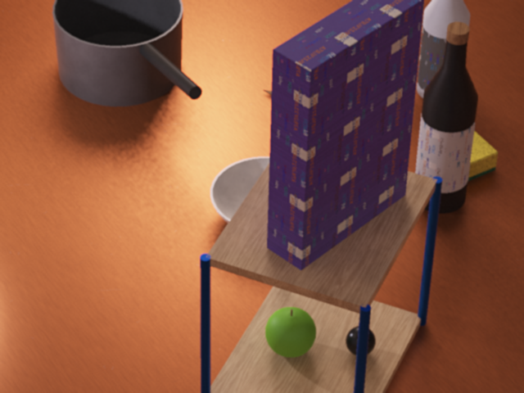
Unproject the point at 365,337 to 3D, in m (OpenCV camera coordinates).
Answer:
(0.121, 0.166, 2.108)

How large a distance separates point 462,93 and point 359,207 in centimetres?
37.5

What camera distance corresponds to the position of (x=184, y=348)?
238.1 cm

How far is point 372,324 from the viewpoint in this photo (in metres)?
2.402

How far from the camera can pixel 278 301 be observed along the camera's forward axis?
2.432m

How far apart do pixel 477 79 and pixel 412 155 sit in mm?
222

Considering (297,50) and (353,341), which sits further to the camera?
(353,341)

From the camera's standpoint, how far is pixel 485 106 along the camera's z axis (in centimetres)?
278.3

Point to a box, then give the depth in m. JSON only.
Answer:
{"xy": [341, 124], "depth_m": 2.035}

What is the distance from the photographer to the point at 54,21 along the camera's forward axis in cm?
273.9

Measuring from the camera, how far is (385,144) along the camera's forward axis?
6.997 ft

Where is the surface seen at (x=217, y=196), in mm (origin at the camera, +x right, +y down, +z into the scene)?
(-64, 1, 2569)

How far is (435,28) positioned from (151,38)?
0.479 meters

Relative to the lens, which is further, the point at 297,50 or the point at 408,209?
the point at 408,209

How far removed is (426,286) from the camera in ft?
7.784

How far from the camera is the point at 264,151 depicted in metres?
2.691

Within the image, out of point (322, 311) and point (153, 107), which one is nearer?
point (322, 311)

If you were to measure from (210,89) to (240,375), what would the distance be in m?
0.620
